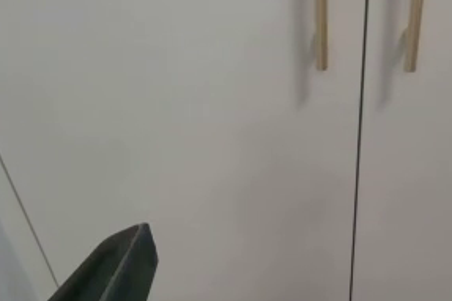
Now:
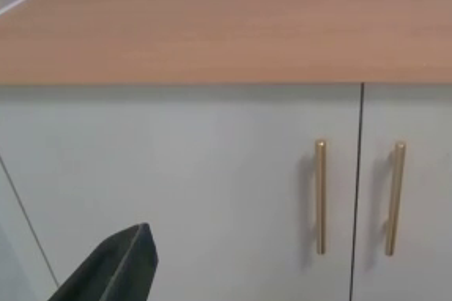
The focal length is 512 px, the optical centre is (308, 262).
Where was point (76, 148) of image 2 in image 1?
out of view
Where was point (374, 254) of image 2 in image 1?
[389, 81]
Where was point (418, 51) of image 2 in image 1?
out of view
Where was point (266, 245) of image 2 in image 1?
[252, 68]
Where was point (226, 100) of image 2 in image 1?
out of view
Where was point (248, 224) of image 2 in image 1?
[228, 35]
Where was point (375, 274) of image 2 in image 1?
[390, 116]
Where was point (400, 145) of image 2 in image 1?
out of view
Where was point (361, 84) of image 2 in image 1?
out of view
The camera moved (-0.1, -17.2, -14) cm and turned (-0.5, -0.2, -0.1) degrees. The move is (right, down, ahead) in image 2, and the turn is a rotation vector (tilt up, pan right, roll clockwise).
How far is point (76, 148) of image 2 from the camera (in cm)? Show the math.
Match in image 1: out of view, so can't triangulate
Depth by eye ≈ 55.3 cm
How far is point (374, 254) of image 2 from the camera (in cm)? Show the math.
Match in image 1: (389, 81)
Lens distortion: small
Corrected for the turn = (389, 81) rotated by (0.5, 0.2, 0.1) degrees = (391, 76)
Disparity in y = 76 - 254 = -178 px
Pixels from centre = 76 - 262 = -186 px
Depth = (focal length × move down - pixels from centre × move ahead) / disparity = (512 × (-17.2) - (-186) × (-14)) / (-178) = (-8806.4 - 2604) / (-178) = -11410.4 / (-178) = 64.1 cm
